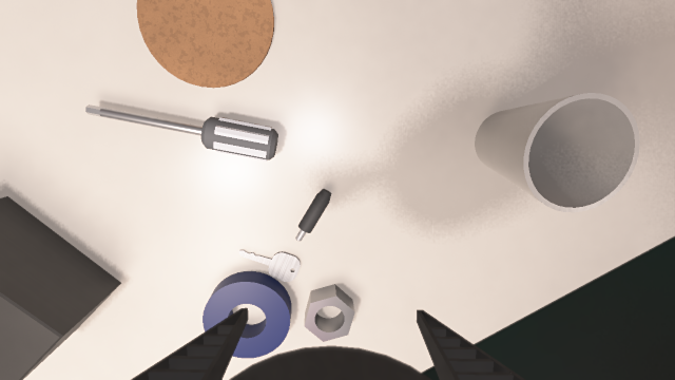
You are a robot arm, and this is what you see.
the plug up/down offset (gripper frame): up by 2.3cm
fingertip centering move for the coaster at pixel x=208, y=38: left by 9.0cm, up by 15.4cm
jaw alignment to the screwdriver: left by 8.6cm, up by 8.7cm
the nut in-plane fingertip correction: left by 0.4cm, down by 7.8cm
